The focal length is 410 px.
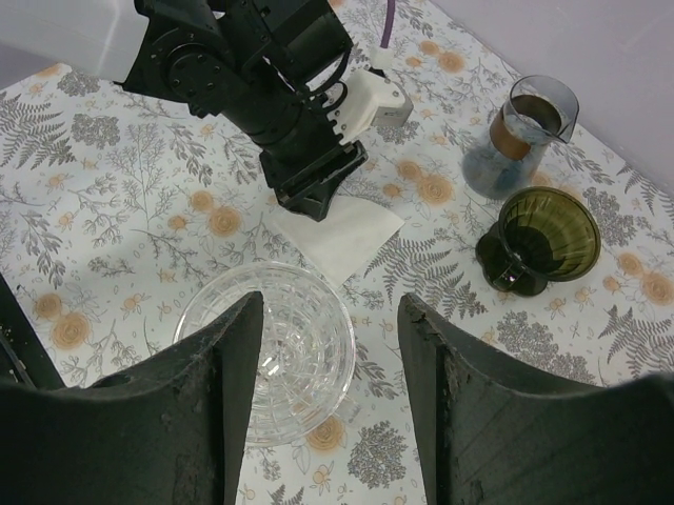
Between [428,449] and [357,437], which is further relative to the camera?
[357,437]

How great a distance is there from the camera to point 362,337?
45.3cm

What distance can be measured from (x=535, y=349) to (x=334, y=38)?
0.379 meters

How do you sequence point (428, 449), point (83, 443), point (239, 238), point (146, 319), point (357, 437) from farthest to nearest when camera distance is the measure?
point (239, 238), point (146, 319), point (357, 437), point (428, 449), point (83, 443)

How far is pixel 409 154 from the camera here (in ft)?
1.778

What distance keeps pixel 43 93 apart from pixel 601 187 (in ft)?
2.479

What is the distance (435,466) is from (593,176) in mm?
569

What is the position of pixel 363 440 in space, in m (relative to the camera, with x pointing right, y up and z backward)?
(0.029, -0.188, -0.415)

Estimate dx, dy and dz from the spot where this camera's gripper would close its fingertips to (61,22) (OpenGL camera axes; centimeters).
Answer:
(-13.9, 13.7, -6.1)

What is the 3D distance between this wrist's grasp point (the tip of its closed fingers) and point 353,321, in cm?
31.5

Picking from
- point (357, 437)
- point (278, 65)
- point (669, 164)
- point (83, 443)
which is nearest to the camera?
point (83, 443)

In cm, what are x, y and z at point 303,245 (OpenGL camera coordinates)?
(-3.7, 1.0, -48.8)

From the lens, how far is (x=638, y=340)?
1.527 ft

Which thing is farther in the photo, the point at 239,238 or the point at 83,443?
the point at 239,238

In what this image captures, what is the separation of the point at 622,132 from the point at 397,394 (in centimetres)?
45.6

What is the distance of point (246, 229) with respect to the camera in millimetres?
492

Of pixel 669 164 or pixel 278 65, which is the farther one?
pixel 669 164

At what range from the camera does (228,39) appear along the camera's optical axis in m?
0.296

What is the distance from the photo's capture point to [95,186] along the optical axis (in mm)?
504

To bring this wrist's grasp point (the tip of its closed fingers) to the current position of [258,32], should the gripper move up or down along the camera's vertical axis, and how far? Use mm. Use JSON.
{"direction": "up", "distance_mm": 174}

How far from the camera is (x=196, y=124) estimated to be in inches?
21.41

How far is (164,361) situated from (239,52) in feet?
0.871

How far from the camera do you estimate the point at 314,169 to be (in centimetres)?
39.5

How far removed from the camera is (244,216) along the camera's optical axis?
49.9 cm

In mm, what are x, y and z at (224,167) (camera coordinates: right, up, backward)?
(-140, 109, -522)

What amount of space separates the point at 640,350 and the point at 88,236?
64.8 centimetres

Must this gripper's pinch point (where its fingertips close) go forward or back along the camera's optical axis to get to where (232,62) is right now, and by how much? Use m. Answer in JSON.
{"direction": "forward", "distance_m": 0.128}
